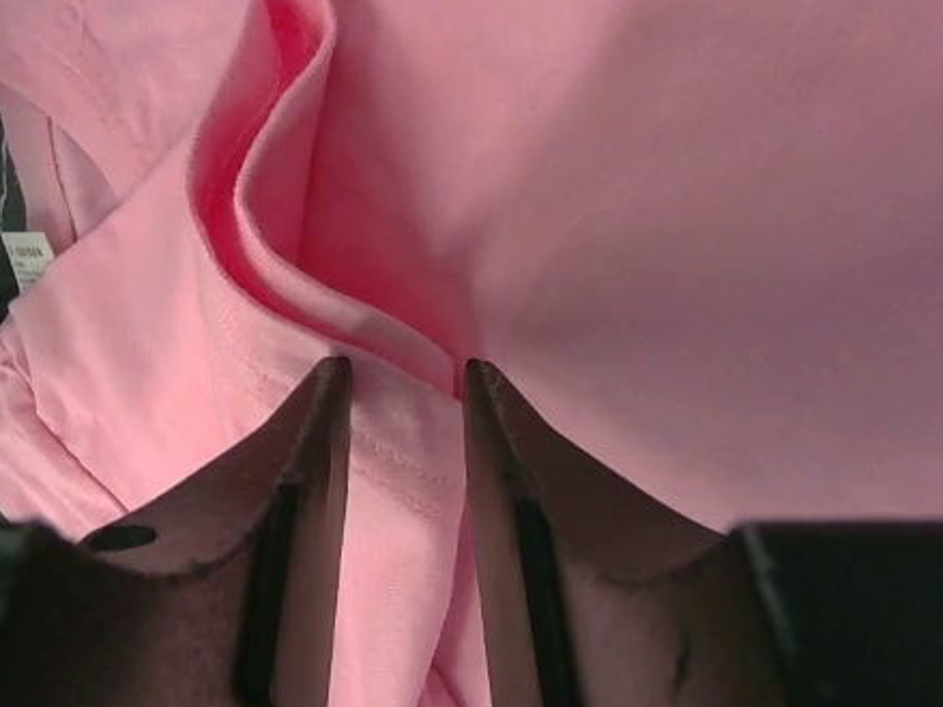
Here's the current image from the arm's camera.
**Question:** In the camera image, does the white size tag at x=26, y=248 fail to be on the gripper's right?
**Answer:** yes

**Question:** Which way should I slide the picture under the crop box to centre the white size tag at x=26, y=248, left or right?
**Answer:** right

